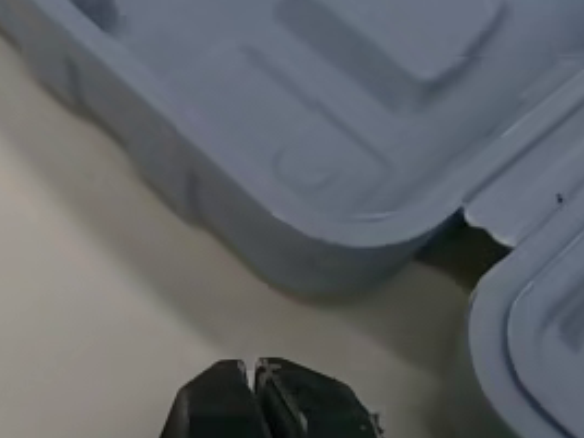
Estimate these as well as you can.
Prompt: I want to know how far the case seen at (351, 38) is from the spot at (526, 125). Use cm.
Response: ~3.5 cm.

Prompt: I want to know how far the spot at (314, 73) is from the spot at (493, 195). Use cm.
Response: ~4.1 cm.

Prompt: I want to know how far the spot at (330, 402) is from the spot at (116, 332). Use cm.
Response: ~4.2 cm.

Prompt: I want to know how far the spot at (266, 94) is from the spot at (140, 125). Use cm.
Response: ~2.7 cm.

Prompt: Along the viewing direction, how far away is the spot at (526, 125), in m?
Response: ~0.117 m.

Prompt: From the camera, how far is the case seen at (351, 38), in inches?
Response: ~5.5 in.

